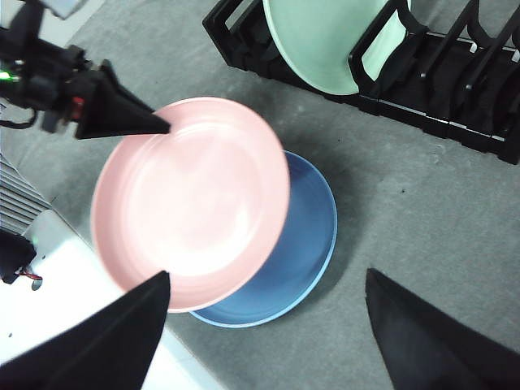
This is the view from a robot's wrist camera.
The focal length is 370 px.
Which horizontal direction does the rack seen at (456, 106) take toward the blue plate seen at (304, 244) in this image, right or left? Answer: left
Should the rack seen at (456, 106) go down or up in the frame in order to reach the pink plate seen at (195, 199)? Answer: down
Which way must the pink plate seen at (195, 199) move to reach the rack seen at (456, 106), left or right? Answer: right
